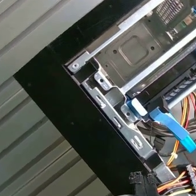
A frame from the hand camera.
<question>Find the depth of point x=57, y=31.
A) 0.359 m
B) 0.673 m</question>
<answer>A</answer>
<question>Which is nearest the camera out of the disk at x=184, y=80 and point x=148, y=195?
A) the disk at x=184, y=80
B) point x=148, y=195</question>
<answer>B</answer>
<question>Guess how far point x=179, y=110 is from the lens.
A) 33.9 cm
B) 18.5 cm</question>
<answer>A</answer>
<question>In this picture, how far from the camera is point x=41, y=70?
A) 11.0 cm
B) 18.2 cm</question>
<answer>B</answer>
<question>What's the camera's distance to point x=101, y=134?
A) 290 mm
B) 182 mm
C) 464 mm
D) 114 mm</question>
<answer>B</answer>
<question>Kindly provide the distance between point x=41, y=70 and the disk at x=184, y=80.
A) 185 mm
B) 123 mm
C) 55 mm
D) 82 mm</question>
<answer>B</answer>
